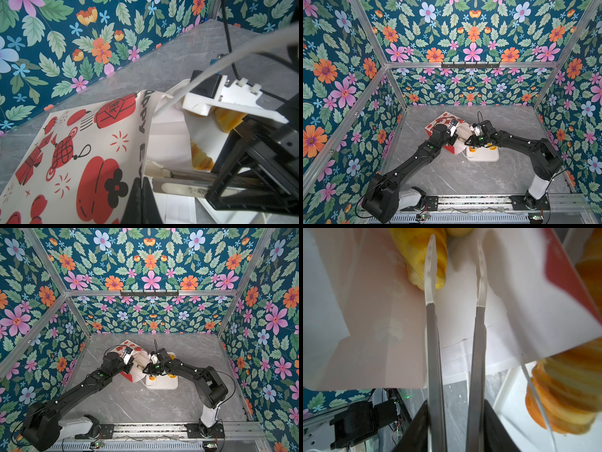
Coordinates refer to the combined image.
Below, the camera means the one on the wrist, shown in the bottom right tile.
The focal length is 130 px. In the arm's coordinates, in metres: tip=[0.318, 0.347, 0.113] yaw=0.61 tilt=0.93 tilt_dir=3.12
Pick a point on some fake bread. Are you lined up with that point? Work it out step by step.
Fake bread: pixel (575, 390)
Spot straight below the gripper: (507, 379)
Error right in the image ≈ 0.060 m
Error up in the image ≈ 0.011 m, ignoring height (the point only appears below the landing spot because of the viewpoint)
Image right, in the arm's axes = (cos(yaw), sin(yaw)) = (cos(0.61), sin(0.61)) = (0.820, 0.573)
Image up, in the arm's axes = (-sin(yaw), cos(yaw)) = (-0.573, 0.820)
Move = error right × image right + error up × image up = 0.060 × (0.820, 0.573) + 0.011 × (-0.573, 0.820) = (0.043, 0.043) m
Target = tip + move = (0.318, 0.347) + (0.043, 0.043) = (0.361, 0.390) m
Distance to move = √(0.043² + 0.043²) = 0.061 m
Lined up (within 0.02 m)? 0.061 ≥ 0.02, so no
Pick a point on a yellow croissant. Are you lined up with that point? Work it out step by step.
Yellow croissant: pixel (415, 249)
Spot straight below the gripper: (507, 379)
Error right in the image ≈ -0.060 m
Error up in the image ≈ 0.134 m
Image right, in the arm's axes = (cos(yaw), sin(yaw)) = (cos(0.61), sin(0.61)) = (0.820, 0.573)
Image up, in the arm's axes = (-sin(yaw), cos(yaw)) = (-0.573, 0.820)
Move = error right × image right + error up × image up = -0.060 × (0.820, 0.573) + 0.134 × (-0.573, 0.820) = (-0.126, 0.076) m
Target = tip + move = (0.318, 0.347) + (-0.126, 0.076) = (0.192, 0.423) m
Distance to move = √((-0.126)² + 0.076²) = 0.147 m
Lined up (within 0.02 m)? 0.147 ≥ 0.02, so no
